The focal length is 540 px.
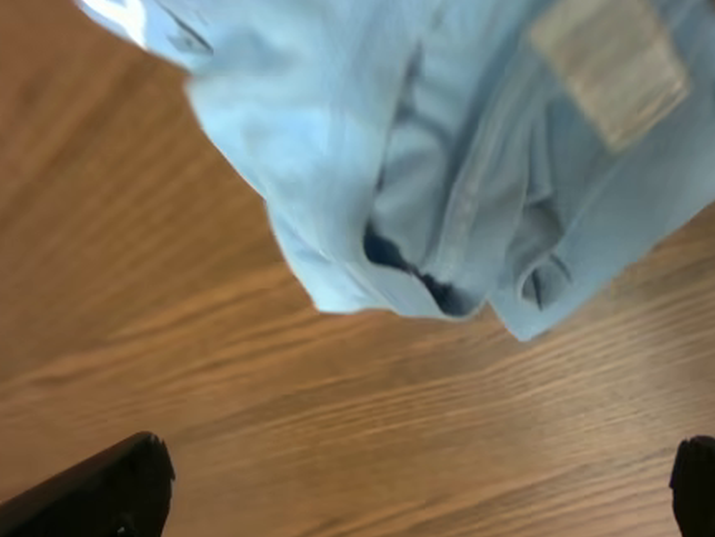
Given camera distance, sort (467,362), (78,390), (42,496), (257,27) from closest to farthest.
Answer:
(42,496), (257,27), (467,362), (78,390)

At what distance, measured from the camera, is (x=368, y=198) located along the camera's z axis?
21.5 centimetres

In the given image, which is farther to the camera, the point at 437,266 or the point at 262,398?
the point at 262,398

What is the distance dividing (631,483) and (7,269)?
35.3 centimetres

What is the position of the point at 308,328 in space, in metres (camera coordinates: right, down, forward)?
(-0.023, 0.030, 0.274)

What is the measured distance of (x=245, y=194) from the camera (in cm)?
25.0

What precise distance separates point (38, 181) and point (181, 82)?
103mm

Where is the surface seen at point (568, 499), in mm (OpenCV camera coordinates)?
(111, 122, 271)

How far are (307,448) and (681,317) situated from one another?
8.28 inches

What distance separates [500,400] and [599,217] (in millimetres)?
106

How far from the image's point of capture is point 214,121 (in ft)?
0.752

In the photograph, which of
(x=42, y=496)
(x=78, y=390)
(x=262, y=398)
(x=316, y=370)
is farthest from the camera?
(x=78, y=390)

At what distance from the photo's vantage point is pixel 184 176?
25.6cm

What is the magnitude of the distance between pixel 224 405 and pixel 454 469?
135 millimetres

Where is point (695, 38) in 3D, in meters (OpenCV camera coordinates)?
(0.111, -0.075, 0.162)

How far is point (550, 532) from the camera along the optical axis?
0.937 ft

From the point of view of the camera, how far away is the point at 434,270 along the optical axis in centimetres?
22.0

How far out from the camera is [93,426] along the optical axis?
0.365 meters

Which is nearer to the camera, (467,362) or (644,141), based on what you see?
(644,141)

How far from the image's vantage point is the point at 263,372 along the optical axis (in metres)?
0.297

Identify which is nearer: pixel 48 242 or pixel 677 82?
pixel 677 82

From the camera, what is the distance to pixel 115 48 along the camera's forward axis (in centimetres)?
23.7

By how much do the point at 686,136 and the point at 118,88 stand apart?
231mm
